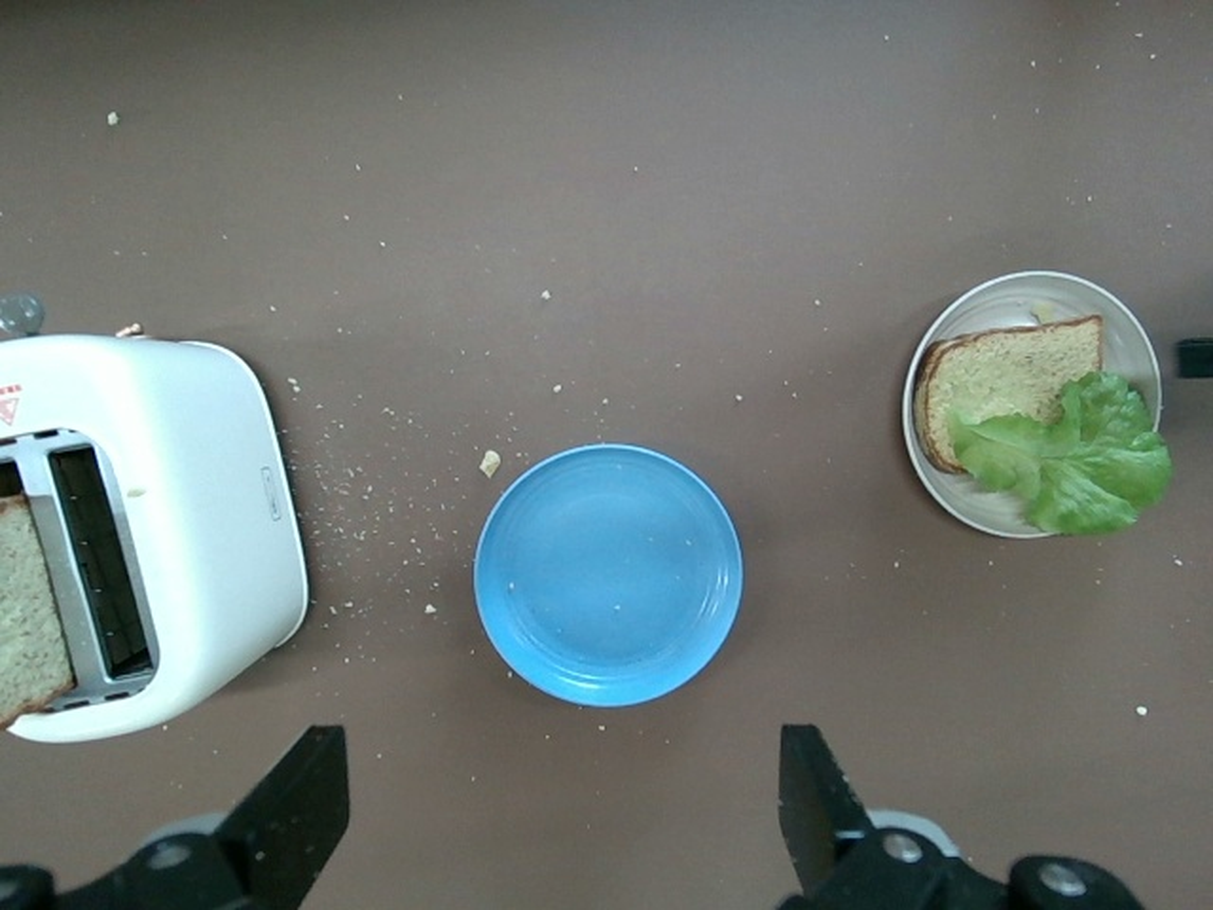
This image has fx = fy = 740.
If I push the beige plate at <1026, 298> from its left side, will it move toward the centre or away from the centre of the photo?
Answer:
Away from the centre.
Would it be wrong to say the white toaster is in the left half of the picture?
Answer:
No.
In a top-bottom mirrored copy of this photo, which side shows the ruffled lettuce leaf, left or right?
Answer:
Right.
